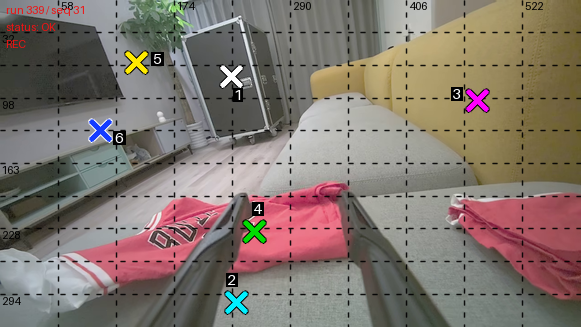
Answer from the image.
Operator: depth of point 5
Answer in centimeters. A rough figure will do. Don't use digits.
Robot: two hundred sixty-six centimetres
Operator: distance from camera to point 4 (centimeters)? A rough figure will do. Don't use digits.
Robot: thirty-four centimetres
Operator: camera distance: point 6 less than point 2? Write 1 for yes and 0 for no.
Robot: 0
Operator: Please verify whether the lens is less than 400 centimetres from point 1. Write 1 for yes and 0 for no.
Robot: 1
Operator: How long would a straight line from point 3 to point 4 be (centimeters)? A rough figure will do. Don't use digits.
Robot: fifty-eight centimetres
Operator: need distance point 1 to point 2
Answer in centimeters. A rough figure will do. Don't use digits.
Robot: two hundred sixty centimetres
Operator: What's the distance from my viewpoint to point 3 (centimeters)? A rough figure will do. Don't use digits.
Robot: fifty-one centimetres
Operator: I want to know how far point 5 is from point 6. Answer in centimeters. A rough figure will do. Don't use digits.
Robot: one hundred five centimetres
